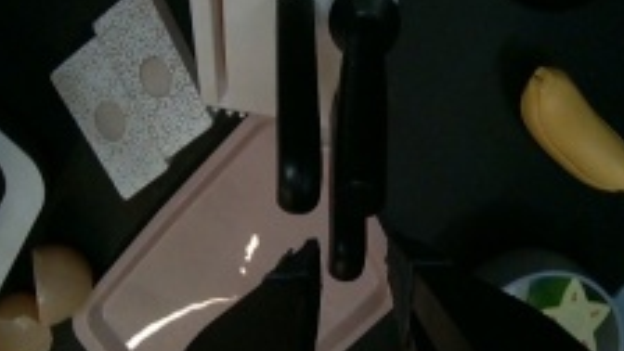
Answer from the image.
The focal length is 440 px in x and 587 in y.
(1) How long is the yellow banana please?
Solution: 82 millimeters
(2) Which is at a greater distance from the camera, the pink tray or the yellow banana?
Solution: The pink tray
